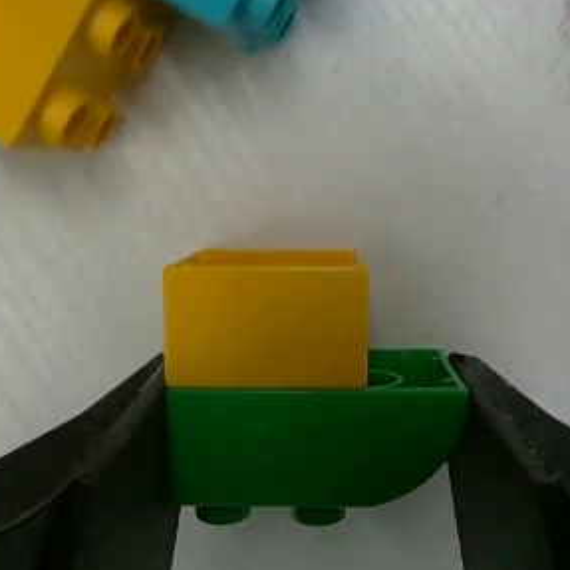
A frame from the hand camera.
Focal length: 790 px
How wide is the plain yellow lego at 257,318, so I know how far to open the claw?
A) 0.03 meters B) 0.06 meters
Answer:
A
How far is the plain yellow lego at 257,318 from where the picture was taken?
A) 0.12 meters B) 0.19 meters
Answer:
A
